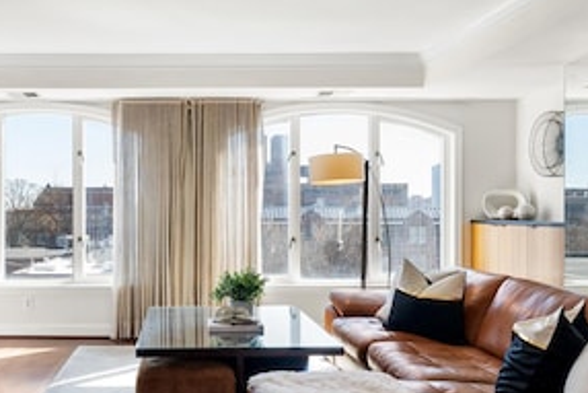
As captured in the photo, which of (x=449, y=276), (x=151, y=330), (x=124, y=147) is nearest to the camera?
(x=151, y=330)

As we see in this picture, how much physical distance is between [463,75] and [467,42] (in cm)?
37

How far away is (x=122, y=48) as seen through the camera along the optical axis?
5.25 meters

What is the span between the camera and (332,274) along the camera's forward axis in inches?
264

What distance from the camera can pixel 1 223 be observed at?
20.1 feet

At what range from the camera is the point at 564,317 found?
2.98 m

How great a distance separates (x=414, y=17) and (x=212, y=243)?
2.68 metres

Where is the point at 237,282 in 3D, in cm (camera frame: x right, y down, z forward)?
(-35, 52, 393)

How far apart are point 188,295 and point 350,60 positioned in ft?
8.44

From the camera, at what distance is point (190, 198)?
20.1 ft

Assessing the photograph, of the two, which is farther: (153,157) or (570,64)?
(153,157)

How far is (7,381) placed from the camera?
439 cm

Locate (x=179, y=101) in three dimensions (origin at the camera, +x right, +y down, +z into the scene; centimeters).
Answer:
(-110, -89, 615)

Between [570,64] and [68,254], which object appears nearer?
[570,64]

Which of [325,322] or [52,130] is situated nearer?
[325,322]

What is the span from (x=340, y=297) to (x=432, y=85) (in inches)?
80.6

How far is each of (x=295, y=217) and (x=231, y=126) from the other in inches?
44.7

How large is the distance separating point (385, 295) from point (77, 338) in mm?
2954

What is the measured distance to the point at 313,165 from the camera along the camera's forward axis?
5.64 m

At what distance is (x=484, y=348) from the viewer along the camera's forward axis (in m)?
4.19

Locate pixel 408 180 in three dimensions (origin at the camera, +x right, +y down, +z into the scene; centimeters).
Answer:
(110, -16, 691)

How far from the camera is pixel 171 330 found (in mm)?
3728

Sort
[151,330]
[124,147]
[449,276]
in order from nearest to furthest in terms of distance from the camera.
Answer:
[151,330] < [449,276] < [124,147]
